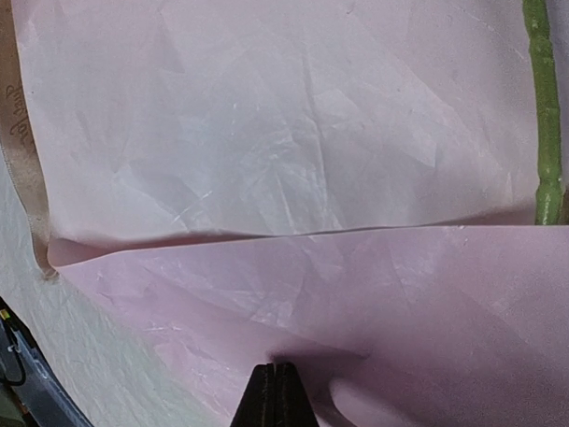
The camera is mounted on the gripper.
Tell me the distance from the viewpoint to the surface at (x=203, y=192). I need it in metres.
0.088
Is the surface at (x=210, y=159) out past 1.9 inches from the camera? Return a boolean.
true
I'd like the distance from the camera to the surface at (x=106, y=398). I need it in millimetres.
165
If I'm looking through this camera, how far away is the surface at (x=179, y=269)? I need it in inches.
3.8
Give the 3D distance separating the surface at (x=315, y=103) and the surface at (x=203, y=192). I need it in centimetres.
3.9
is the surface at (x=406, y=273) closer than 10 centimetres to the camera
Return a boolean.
true
